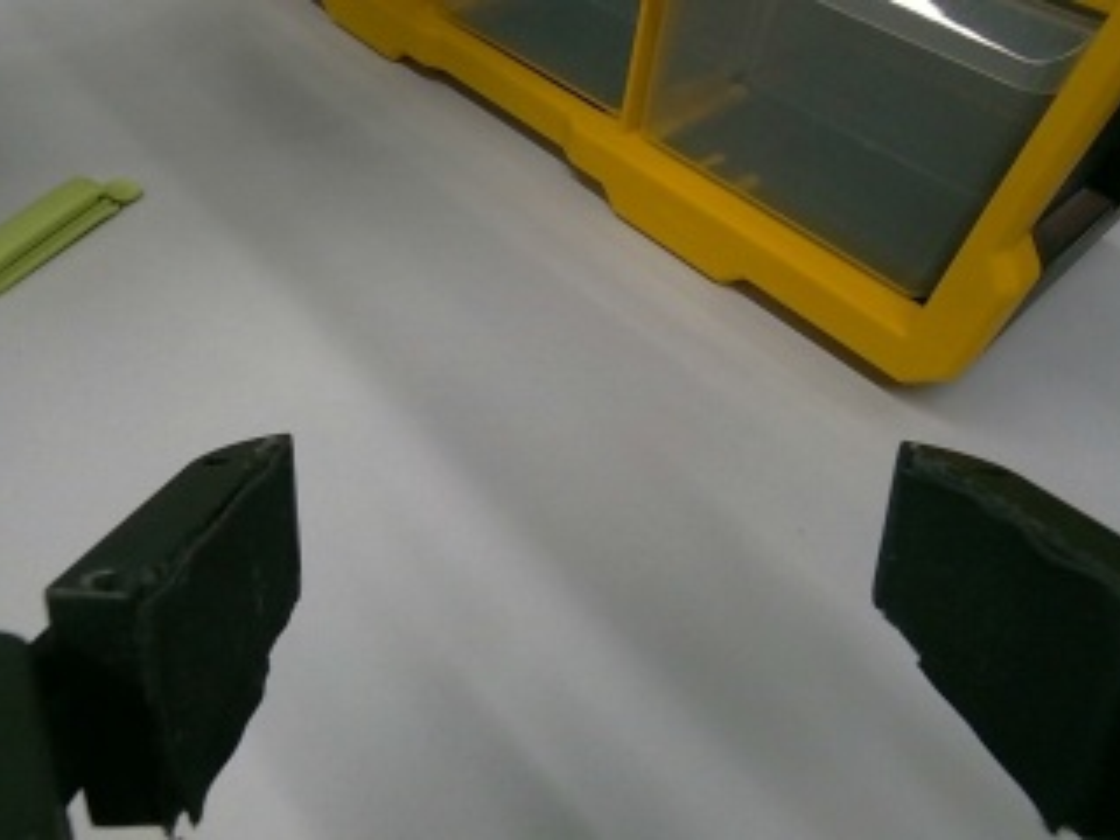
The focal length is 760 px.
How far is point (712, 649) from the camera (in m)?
0.176
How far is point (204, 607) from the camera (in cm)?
7.0
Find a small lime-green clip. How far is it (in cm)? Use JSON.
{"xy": [85, 201], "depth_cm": 25.2}
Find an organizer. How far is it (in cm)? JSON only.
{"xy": [876, 152], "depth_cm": 20.7}
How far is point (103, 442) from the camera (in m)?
0.206
